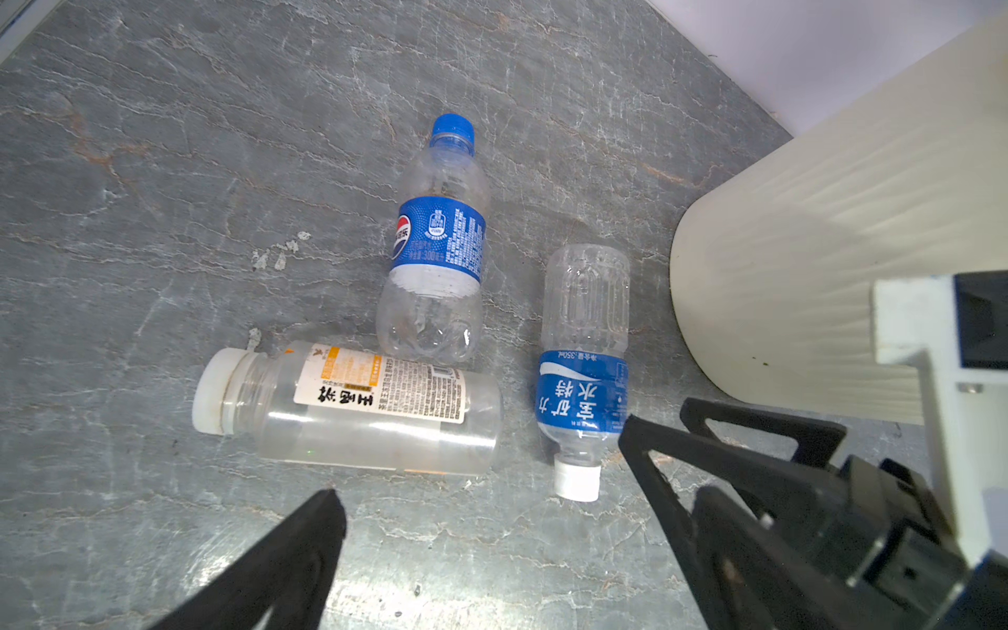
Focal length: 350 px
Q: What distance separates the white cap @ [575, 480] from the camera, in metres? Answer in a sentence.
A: The depth is 0.232 metres.
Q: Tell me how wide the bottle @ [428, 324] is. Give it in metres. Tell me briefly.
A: Probably around 0.054 metres.
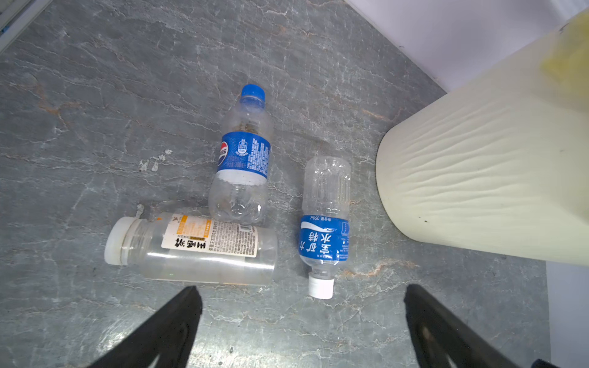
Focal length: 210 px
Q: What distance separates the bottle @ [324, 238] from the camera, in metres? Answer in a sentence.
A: The depth is 0.241 metres.
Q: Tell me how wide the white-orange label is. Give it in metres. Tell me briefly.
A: Probably around 0.030 metres.
